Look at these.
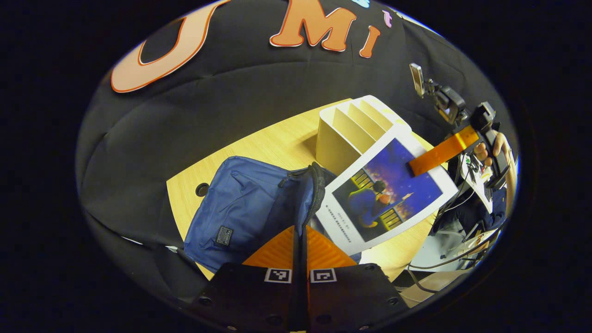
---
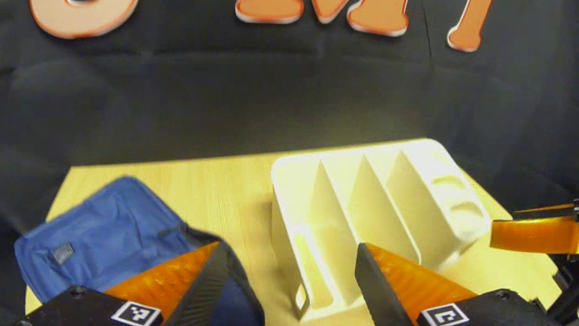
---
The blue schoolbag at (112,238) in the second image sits 32cm from the camera.
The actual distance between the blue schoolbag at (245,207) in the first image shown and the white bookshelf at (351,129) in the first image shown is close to 37cm.
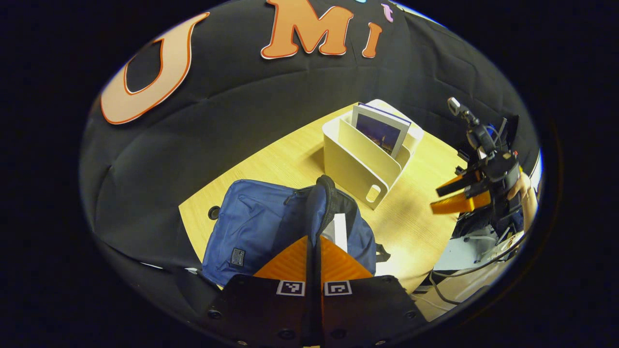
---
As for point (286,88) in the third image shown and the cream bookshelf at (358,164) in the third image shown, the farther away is point (286,88) in the third image shown.
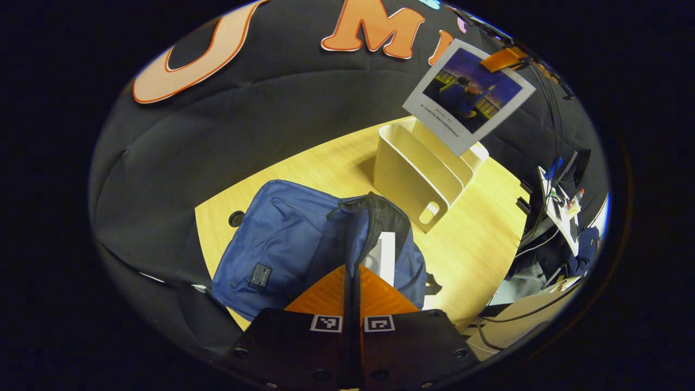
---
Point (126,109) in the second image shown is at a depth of 47cm.
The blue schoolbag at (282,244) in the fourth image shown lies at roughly 26cm from the camera.
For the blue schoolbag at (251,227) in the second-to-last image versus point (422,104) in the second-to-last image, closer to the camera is the blue schoolbag at (251,227) in the second-to-last image.
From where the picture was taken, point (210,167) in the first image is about 45cm away.
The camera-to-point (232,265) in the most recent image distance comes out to 23cm.
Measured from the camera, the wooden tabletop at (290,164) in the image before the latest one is 53cm away.
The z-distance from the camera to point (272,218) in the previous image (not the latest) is 31cm.
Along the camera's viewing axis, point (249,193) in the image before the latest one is 33cm out.
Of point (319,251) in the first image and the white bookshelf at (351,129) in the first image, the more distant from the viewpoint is the white bookshelf at (351,129) in the first image.
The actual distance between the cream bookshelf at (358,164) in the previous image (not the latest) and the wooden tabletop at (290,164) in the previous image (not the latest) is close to 26cm.
